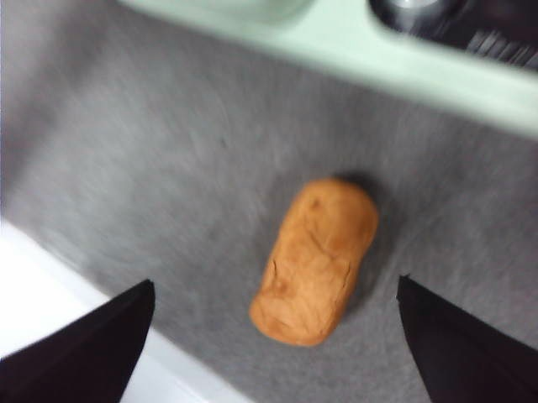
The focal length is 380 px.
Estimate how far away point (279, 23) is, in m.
0.199
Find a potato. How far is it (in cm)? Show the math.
Position in the image: (315, 261)
Edge pixels: (283, 342), (347, 181)
Span in the image = √((347 − 283)² + (342 − 181)²) = 173 px
Actual span ≈ 9.1 cm
Distance = focal length × actual span ÷ span in the image = 380 × 9.1 ÷ 173 = 20.0 cm
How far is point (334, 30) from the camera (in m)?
0.190
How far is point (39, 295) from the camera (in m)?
0.317
